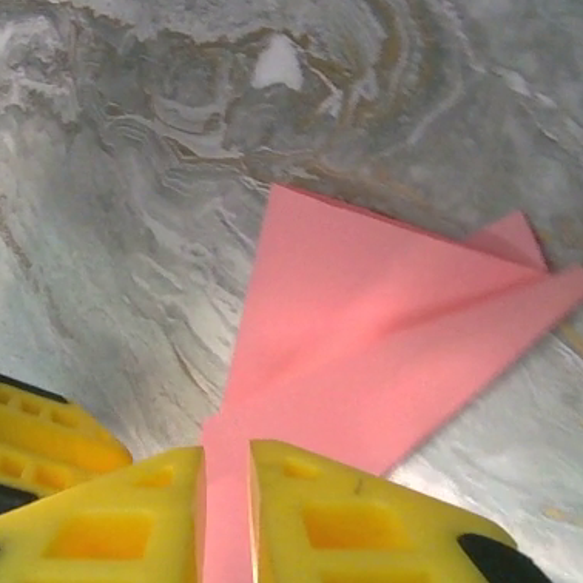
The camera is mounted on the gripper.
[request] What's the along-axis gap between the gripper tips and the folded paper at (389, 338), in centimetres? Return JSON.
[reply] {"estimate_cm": 6.8}
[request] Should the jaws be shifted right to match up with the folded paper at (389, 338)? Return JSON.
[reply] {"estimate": true}
